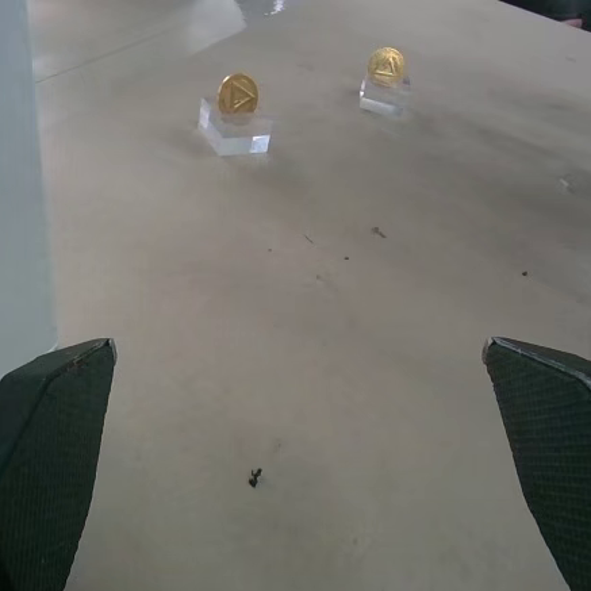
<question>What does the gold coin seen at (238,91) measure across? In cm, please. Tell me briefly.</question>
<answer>The gold coin seen at (238,91) has a width of 1.9 cm.</answer>
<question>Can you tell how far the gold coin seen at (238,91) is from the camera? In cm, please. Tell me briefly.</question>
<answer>From the lens, the gold coin seen at (238,91) is about 25.5 cm away.</answer>
